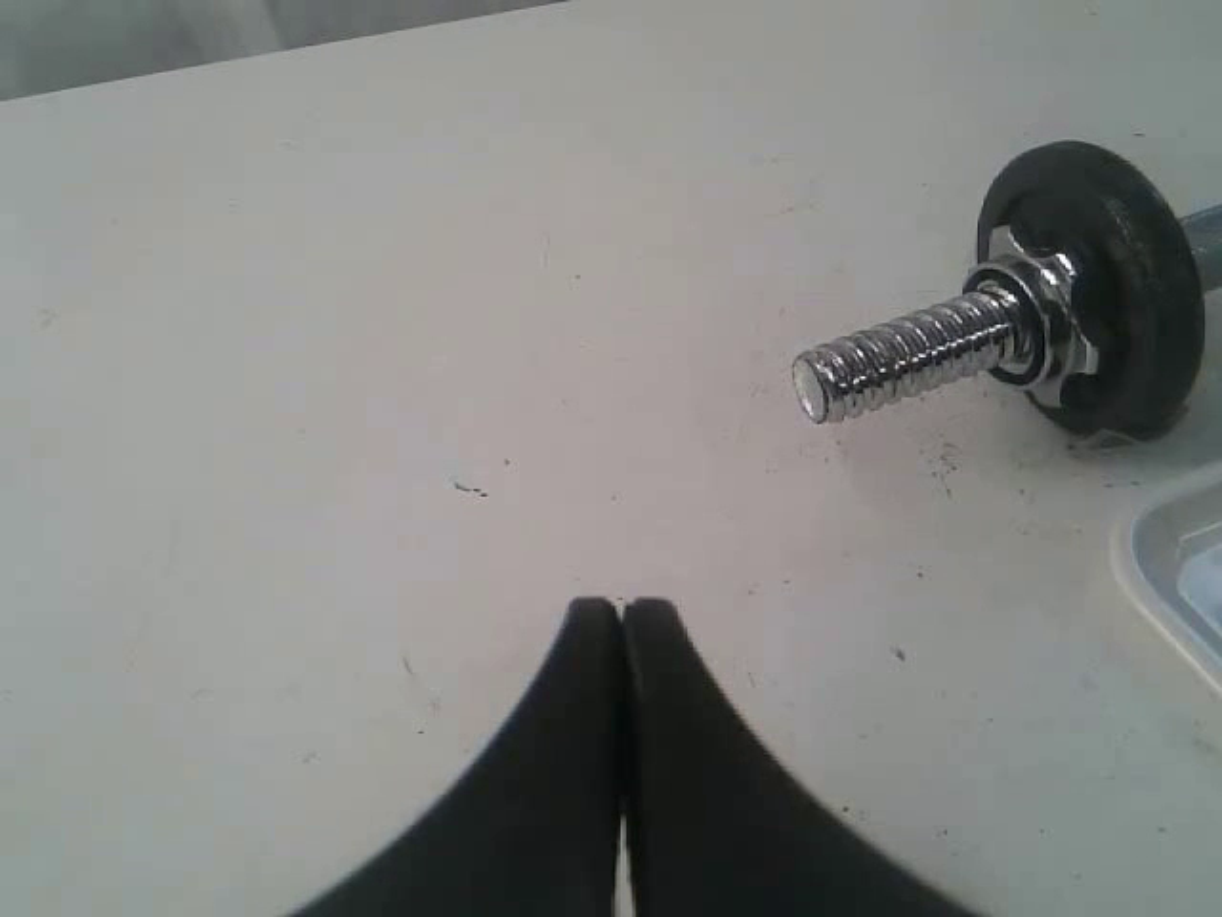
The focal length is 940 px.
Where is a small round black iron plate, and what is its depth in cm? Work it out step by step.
Position in the image: (1072, 199)
Edges: (1042, 147), (1156, 435)
Size in pixels = √((1156 - 1042)² + (435 - 147)²) = 310 px
Physical size ≈ 8.9 cm
Depth = focal length · physical size / size in pixels = 940 · 8.9 / 310 = 27.0 cm
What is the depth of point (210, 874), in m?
0.23
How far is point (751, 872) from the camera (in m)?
0.07
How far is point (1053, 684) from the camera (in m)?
0.24
